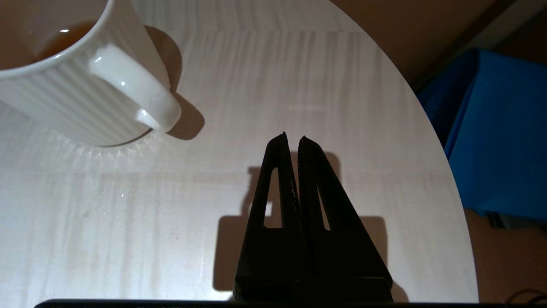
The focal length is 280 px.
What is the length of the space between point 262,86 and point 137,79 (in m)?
0.109

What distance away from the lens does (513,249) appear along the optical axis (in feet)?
1.598

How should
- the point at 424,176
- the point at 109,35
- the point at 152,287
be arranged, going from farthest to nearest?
the point at 424,176 > the point at 152,287 > the point at 109,35

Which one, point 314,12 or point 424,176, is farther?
point 314,12

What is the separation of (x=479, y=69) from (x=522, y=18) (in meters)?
0.112

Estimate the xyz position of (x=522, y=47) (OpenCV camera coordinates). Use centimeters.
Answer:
(40.8, -17.9, 44.2)

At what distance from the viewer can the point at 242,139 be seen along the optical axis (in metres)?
0.210

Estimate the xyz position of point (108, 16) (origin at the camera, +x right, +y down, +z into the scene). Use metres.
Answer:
(-0.078, -0.066, 0.129)

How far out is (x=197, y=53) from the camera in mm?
234

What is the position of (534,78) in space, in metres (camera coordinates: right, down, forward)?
(0.412, -0.124, 0.427)

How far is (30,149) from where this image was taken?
199mm

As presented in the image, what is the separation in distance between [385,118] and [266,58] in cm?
11.1

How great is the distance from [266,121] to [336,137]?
56mm

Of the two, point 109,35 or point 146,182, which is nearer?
point 109,35

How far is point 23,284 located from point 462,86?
0.543 m

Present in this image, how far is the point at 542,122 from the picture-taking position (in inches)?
17.09

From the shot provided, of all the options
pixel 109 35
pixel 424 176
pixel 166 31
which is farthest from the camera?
pixel 166 31

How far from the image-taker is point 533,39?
1.402 ft

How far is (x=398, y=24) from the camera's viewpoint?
17.70 inches

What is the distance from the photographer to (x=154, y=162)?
0.201 meters

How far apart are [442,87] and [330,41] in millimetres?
315

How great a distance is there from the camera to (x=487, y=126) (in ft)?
1.380

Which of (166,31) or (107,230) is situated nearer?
(107,230)
